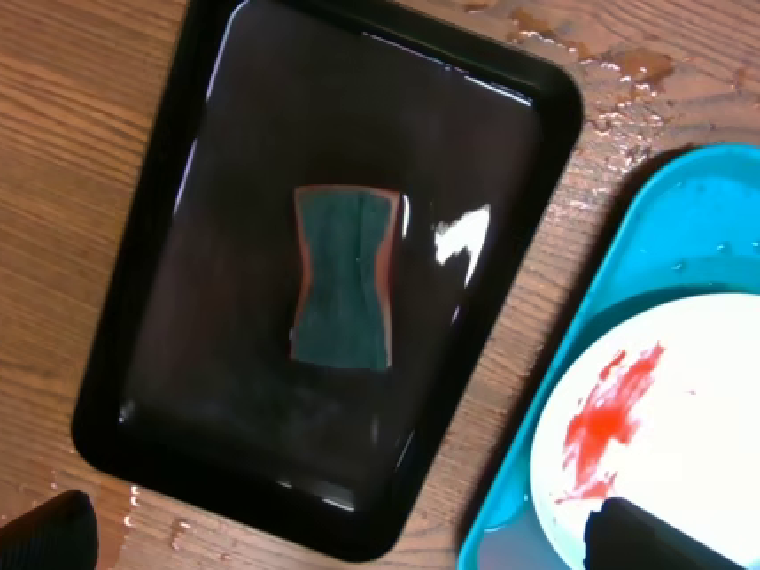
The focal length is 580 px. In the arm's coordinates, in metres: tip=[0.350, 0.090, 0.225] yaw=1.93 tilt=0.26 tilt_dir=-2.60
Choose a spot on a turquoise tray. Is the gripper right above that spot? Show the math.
Turquoise tray: pixel (744, 222)
Going straight down, the gripper lands at: (362, 309)
Gap right in the picture ~ 0.199 m
Gap up in the picture ~ 0.047 m
Picture right, in the arm's axes = (cos(yaw), sin(yaw)) = (cos(1.93), sin(1.93)) = (-0.352, 0.936)
Picture up, in the arm's axes = (-sin(yaw), cos(yaw)) = (-0.936, -0.352)
Move = gap right * picture right + gap up * picture up = 0.199 * (-0.352, 0.936) + 0.047 * (-0.936, -0.352) = (-0.114, 0.170) m
Goal = tip + move = (0.350, 0.090) + (-0.114, 0.170) = (0.236, 0.260) m
Distance to move = sqrt((-0.114)**2 + 0.170**2) = 0.205 m
Lined up (within 0.02 m)? 0.205 >= 0.02, so no
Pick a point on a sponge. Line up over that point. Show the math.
Sponge: pixel (344, 213)
Going straight down, the gripper lands at: (362, 309)
Gap right in the picture ~ -0.010 m
Gap up in the picture ~ 0.048 m
Picture right, in the arm's axes = (cos(yaw), sin(yaw)) = (cos(1.93), sin(1.93)) = (-0.352, 0.936)
Picture up, in the arm's axes = (-sin(yaw), cos(yaw)) = (-0.936, -0.352)
Move = gap right * picture right + gap up * picture up = -0.010 * (-0.352, 0.936) + 0.048 * (-0.936, -0.352) = (-0.041, -0.026) m
Goal = tip + move = (0.350, 0.090) + (-0.041, -0.026) = (0.309, 0.064) m
Distance to move = sqrt((-0.041)**2 + (-0.026)**2) = 0.049 m
Lined up already (within 0.02 m)? 0.049 >= 0.02, so no
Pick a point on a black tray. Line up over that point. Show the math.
Black tray: pixel (328, 91)
Going straight down, the gripper lands at: (362, 309)
Gap right in the picture ~ -0.020 m
Gap up in the picture ~ 0.110 m
Picture right, in the arm's axes = (cos(yaw), sin(yaw)) = (cos(1.93), sin(1.93)) = (-0.352, 0.936)
Picture up, in the arm's axes = (-sin(yaw), cos(yaw)) = (-0.936, -0.352)
Move = gap right * picture right + gap up * picture up = -0.020 * (-0.352, 0.936) + 0.110 * (-0.936, -0.352) = (-0.096, -0.057) m
Goal = tip + move = (0.350, 0.090) + (-0.096, -0.057) = (0.254, 0.033) m
Distance to move = sqrt((-0.096)**2 + (-0.057)**2) = 0.112 m
Lined up already (within 0.02 m)? 0.112 >= 0.02, so no
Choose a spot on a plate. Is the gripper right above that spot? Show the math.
Plate: pixel (718, 418)
Going straight down, the gripper lands at: (362, 309)
Gap right in the picture ~ 0.200 m
Gap up in the picture ~ -0.062 m
Picture right, in the arm's axes = (cos(yaw), sin(yaw)) = (cos(1.93), sin(1.93)) = (-0.352, 0.936)
Picture up, in the arm's axes = (-sin(yaw), cos(yaw)) = (-0.936, -0.352)
Move = gap right * picture right + gap up * picture up = 0.200 * (-0.352, 0.936) + (-0.062) * (-0.936, -0.352) = (-0.012, 0.209) m
Goal = tip + move = (0.350, 0.090) + (-0.012, 0.209) = (0.338, 0.299) m
Distance to move = sqrt((-0.012)**2 + 0.209**2) = 0.209 m
Lined up (within 0.02 m)? 0.209 >= 0.02, so no
